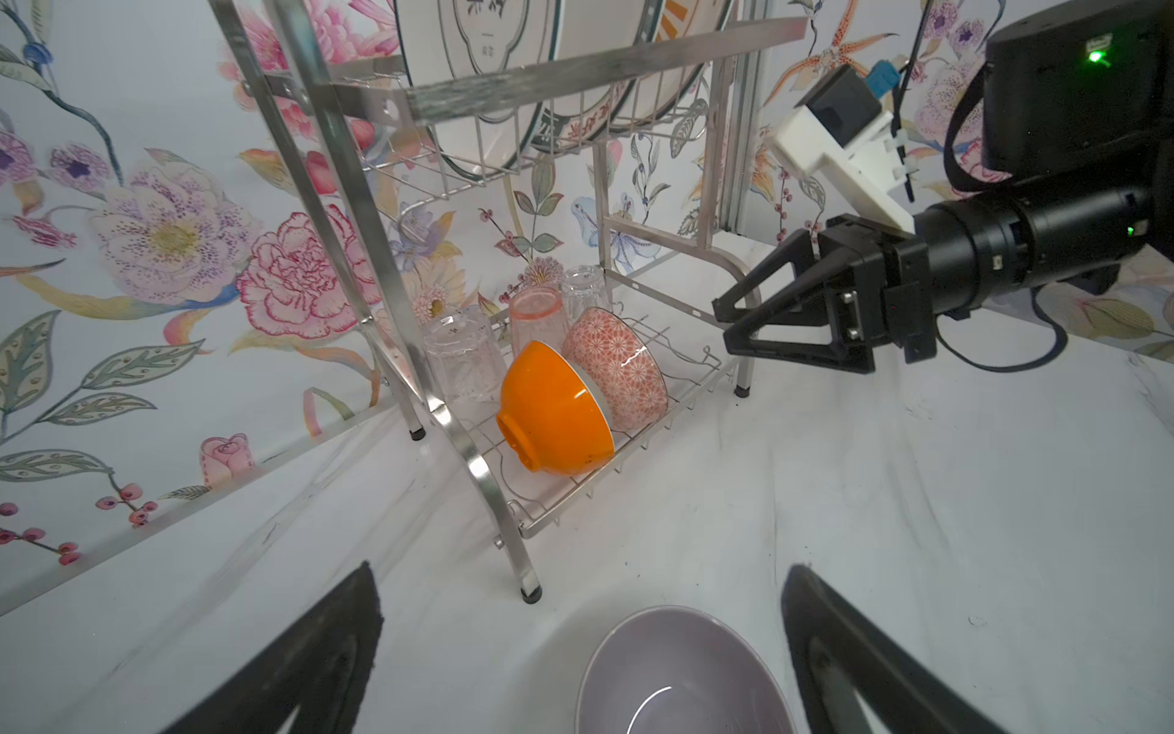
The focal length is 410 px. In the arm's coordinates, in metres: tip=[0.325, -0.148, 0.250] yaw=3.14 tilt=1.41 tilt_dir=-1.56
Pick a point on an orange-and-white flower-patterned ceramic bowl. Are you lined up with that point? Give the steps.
Orange-and-white flower-patterned ceramic bowl: at (605, 347)
Spot straight below the gripper: below the picture
Error right in the picture ~ 0.015 m
Error up in the picture ~ 0.230 m
Picture right, in the arm's axes = (cos(yaw), sin(yaw)) = (cos(3.14), sin(3.14)) = (-1.000, 0.002)
Picture up, in the arm's axes = (-sin(yaw), cos(yaw)) = (-0.002, -1.000)
Move = error right * picture right + error up * picture up = 0.015 * (-1.000, 0.002) + 0.230 * (-0.002, -1.000) = (-0.015, -0.230) m
Goal = tip + move = (0.325, -0.148) + (-0.015, -0.230) = (0.310, -0.378) m
Length of the move = sqrt((-0.015)**2 + (-0.230)**2) = 0.230 m
Lined up (within 0.02 m)? 0.230 >= 0.02, so no
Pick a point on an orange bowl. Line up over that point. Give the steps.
Orange bowl: at (552, 419)
Spot straight below the gripper: below the picture
Error right in the picture ~ -0.029 m
Error up in the picture ~ 0.176 m
Picture right, in the arm's axes = (cos(yaw), sin(yaw)) = (cos(3.14), sin(3.14)) = (-1.000, 0.002)
Picture up, in the arm's axes = (-sin(yaw), cos(yaw)) = (-0.002, -1.000)
Move = error right * picture right + error up * picture up = -0.029 * (-1.000, 0.002) + 0.176 * (-0.002, -1.000) = (0.029, -0.176) m
Goal = tip + move = (0.325, -0.148) + (0.029, -0.176) = (0.354, -0.324) m
Length of the move = sqrt(0.029**2 + (-0.176)**2) = 0.178 m
Lined up to begin with (within 0.02 m)? 0.178 >= 0.02, so no
